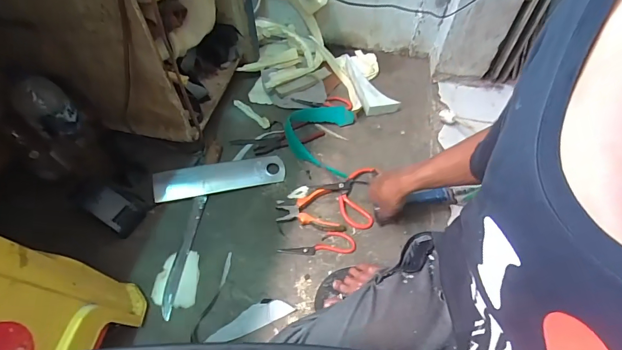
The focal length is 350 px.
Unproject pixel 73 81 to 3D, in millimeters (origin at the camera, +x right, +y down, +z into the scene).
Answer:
(-497, -195, 742)

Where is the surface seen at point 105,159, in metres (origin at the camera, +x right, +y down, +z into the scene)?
(-0.472, -0.035, 0.815)

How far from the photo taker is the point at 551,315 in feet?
0.861

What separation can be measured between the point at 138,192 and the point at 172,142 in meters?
0.144

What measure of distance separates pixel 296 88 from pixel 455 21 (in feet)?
1.580

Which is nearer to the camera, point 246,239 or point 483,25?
point 246,239

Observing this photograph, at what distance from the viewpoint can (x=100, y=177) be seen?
816 millimetres

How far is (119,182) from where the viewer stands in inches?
32.86

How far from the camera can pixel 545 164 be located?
0.238 m

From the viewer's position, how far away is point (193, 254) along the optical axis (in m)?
0.758

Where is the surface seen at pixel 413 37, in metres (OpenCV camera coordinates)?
(0.334, -0.448, 1.160)

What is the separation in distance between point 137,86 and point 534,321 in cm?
76.7

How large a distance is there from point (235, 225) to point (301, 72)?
539 mm

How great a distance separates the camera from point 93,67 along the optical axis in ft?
2.313

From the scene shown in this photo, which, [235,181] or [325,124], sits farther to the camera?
[325,124]

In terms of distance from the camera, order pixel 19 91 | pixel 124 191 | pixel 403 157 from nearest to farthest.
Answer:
1. pixel 19 91
2. pixel 124 191
3. pixel 403 157

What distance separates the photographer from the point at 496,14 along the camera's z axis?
96.0 cm

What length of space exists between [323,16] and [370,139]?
0.460m

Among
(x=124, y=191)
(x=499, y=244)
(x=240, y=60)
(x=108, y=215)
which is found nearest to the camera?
(x=499, y=244)

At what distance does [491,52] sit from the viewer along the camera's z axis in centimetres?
105.6

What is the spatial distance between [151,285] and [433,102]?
0.902 m

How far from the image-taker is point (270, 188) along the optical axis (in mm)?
866

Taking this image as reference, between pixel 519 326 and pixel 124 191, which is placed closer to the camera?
pixel 519 326
